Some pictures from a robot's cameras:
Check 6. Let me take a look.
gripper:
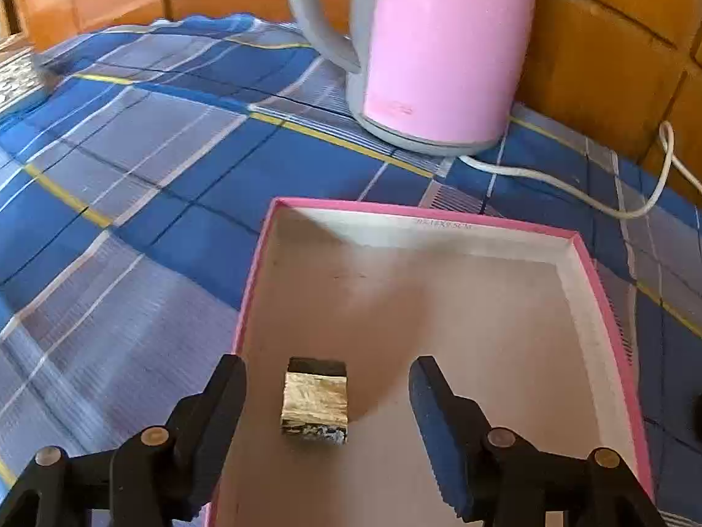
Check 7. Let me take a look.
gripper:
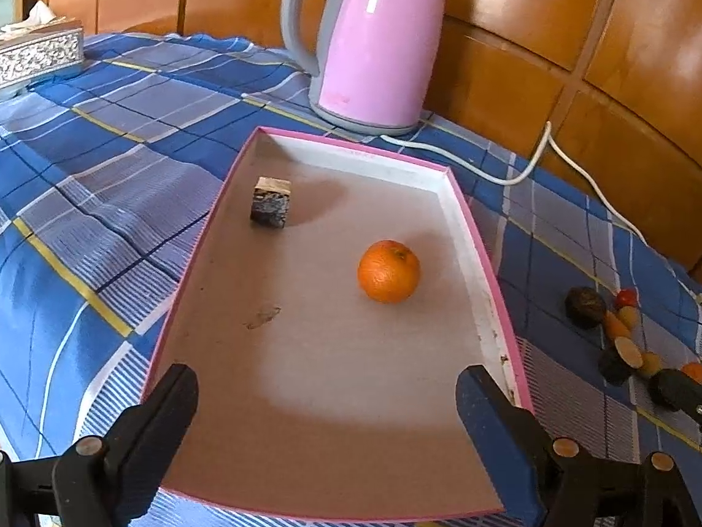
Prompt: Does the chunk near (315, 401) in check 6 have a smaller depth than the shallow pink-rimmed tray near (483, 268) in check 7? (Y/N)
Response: Y

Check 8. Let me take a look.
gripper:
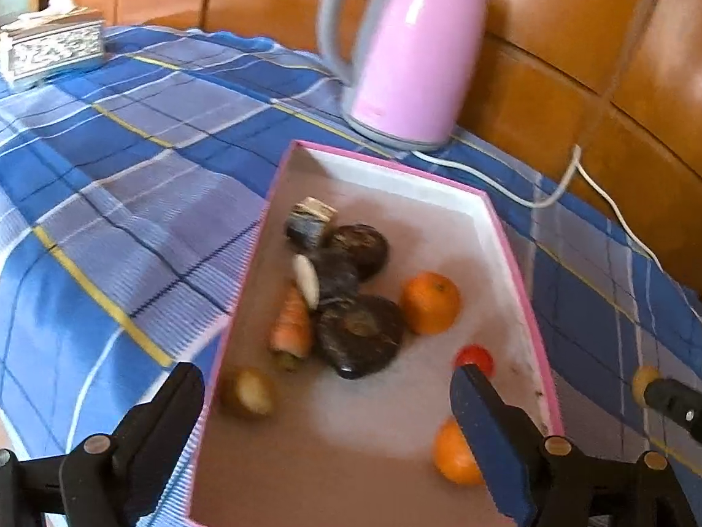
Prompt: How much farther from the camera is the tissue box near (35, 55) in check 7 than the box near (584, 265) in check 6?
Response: 19.5 centimeters

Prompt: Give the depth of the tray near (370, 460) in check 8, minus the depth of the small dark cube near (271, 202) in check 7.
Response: -8.0 centimeters

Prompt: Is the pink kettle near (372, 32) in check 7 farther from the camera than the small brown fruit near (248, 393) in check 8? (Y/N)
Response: Y

